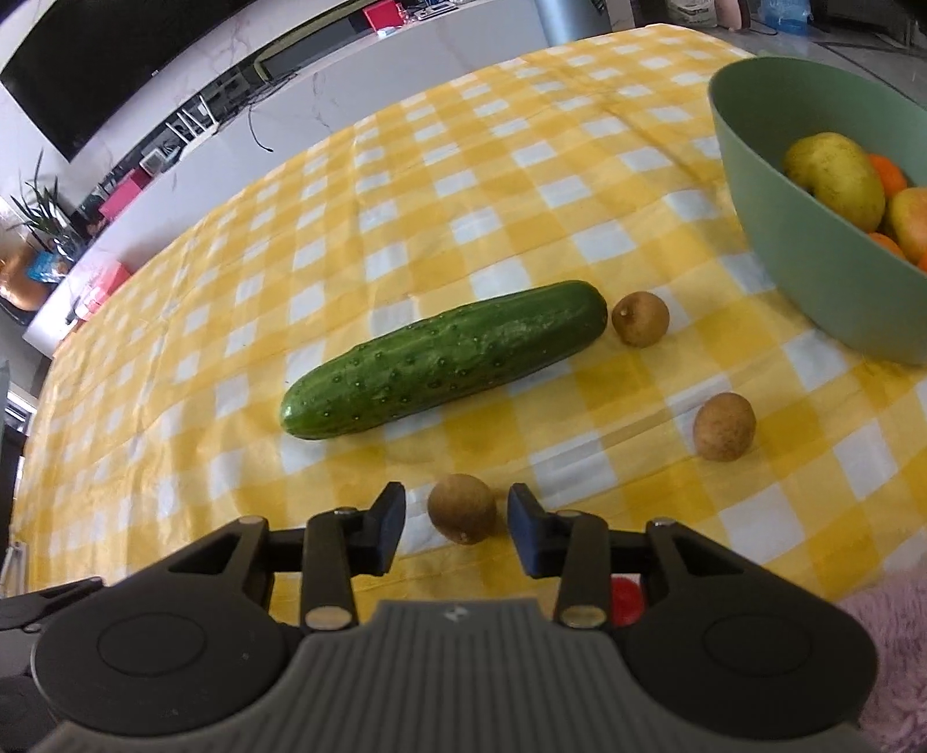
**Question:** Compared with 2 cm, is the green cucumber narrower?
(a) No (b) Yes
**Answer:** a

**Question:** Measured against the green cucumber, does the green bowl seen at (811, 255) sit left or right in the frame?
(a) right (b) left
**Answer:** a

